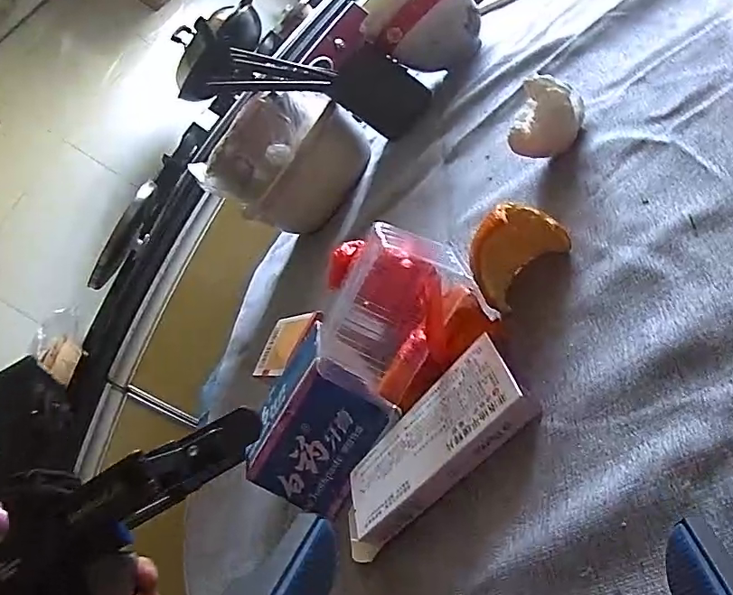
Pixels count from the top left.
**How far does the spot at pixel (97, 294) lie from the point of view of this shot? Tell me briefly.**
That's 1.281 m.

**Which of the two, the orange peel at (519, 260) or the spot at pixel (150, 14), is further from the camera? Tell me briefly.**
the spot at pixel (150, 14)

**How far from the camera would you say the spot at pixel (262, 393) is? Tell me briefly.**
Around 0.516 m.

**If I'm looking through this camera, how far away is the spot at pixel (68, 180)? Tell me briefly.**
Roughly 1.305 m.

